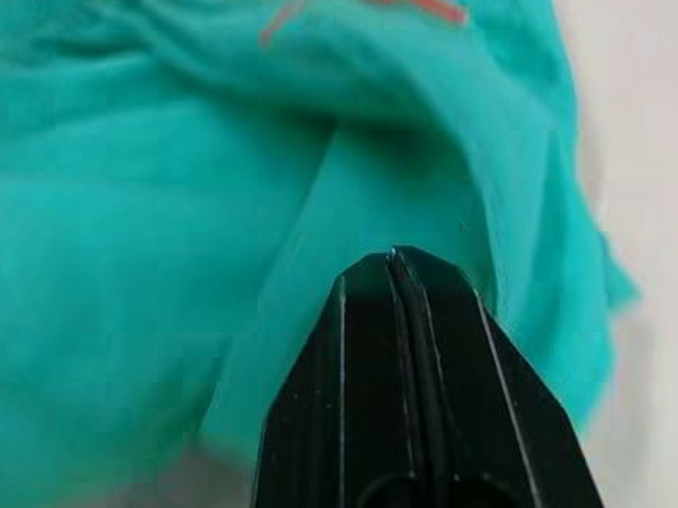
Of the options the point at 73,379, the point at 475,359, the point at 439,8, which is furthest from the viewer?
the point at 439,8

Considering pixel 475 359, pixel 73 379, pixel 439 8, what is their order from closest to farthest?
pixel 475 359 < pixel 73 379 < pixel 439 8

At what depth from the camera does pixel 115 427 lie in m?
0.094

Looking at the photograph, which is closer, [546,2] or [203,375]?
[203,375]

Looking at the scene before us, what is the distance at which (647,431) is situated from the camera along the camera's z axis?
116 millimetres

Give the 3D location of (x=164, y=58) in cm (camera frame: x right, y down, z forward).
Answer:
(-3.8, -4.2, 13.1)

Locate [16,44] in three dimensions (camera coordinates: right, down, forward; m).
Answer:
(-0.074, -0.048, 0.140)

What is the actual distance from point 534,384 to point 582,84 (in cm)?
11.4

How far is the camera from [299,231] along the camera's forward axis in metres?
0.108

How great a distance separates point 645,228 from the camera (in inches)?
5.31

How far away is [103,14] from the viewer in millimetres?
138

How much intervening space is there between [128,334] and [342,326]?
4.4 centimetres

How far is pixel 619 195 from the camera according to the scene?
0.453ft

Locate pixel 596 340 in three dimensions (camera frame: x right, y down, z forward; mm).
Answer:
(47, 15, 111)

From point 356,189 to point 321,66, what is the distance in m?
0.025

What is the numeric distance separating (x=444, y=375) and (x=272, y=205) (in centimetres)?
5.8

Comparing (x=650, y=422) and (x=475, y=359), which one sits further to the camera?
(x=650, y=422)

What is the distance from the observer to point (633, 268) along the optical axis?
0.426 ft

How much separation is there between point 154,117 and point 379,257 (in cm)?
6.3

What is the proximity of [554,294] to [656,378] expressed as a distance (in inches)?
1.27

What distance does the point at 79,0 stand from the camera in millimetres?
139

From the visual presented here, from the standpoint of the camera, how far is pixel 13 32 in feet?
0.462

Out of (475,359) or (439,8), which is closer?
(475,359)
